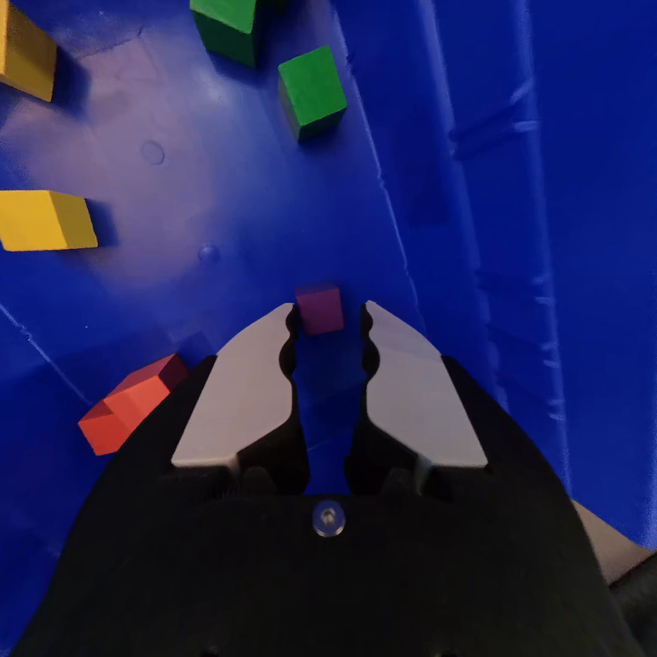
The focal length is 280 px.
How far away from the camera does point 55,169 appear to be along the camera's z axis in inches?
4.41

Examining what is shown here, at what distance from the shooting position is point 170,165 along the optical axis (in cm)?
11.9

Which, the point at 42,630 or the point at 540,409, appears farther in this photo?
the point at 540,409

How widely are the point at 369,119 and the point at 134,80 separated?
0.10 m

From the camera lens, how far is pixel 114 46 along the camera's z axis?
0.10 metres

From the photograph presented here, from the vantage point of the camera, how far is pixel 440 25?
0.246 feet

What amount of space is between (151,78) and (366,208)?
0.332 feet

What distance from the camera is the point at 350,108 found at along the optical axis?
0.12m

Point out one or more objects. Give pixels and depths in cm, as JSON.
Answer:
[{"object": "small purple cube", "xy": [320, 309], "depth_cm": 13.0}, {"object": "red cube", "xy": [128, 401], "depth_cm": 12.1}, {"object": "blue box", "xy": [462, 178], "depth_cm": 9.0}]

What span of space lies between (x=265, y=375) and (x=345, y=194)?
0.10 metres

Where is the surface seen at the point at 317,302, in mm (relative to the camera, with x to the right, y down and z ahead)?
(-5, -12, 128)

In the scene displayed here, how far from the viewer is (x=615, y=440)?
0.08 meters

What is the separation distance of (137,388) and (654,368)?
17.0cm

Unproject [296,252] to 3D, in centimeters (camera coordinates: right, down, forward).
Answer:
(-1.6, -3.8, 13.8)

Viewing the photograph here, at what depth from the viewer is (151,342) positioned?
140 millimetres

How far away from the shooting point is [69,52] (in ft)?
0.34

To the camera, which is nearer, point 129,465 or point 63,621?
point 63,621
